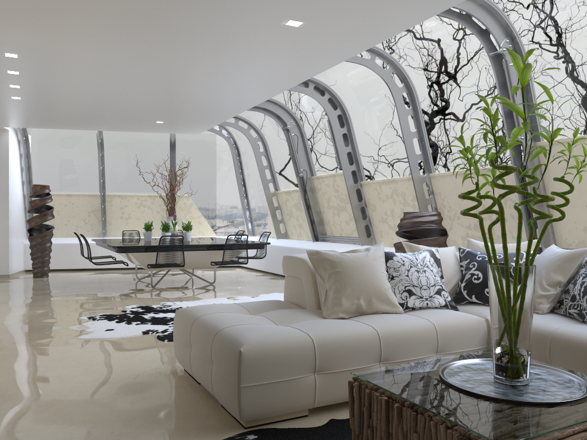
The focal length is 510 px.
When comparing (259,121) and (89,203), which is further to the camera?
(89,203)

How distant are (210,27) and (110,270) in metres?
8.12

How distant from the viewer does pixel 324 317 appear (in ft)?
11.5

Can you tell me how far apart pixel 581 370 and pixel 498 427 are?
151 centimetres

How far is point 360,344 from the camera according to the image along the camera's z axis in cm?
302

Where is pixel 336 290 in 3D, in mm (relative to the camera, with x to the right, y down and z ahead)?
(298, 484, 3503)

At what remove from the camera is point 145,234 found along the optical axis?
904cm

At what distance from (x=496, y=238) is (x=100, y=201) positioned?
879 cm

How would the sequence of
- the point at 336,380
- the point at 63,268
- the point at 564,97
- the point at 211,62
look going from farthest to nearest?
1. the point at 63,268
2. the point at 211,62
3. the point at 564,97
4. the point at 336,380

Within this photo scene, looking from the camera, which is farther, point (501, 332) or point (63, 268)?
point (63, 268)

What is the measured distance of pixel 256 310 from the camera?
12.4ft

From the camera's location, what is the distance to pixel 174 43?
16.6 feet

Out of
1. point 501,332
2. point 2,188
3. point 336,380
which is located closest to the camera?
point 501,332

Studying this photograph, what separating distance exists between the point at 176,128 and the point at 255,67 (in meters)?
4.36

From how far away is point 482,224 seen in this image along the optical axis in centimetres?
231

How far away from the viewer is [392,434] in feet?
6.94

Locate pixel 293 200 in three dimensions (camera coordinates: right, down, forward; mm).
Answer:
(6, -383, 10126)

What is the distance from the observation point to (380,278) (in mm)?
3570

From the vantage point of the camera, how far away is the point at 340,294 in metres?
3.48

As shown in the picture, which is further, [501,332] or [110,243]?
[110,243]

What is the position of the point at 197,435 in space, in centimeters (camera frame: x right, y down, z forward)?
(-51, 114, 268)

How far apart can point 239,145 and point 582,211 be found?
812 cm

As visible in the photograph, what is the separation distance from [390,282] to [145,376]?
6.26 ft
